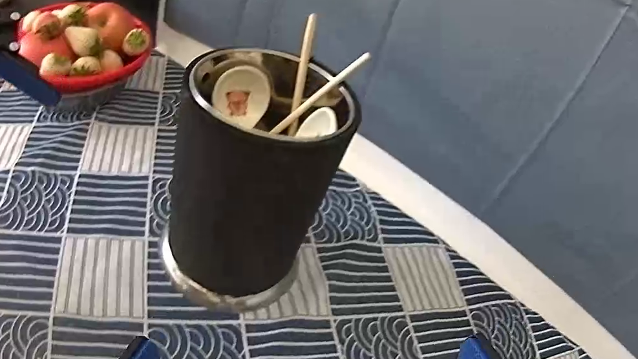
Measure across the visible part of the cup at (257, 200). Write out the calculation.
Actual size ~ 19.2 cm
Endpoints: (244, 310), (277, 51)
Apparent size = sqrt((277 - 244)**2 + (310 - 51)**2) = 261 px
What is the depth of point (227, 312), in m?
0.300
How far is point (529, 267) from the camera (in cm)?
43.4
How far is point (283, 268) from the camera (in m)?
0.297
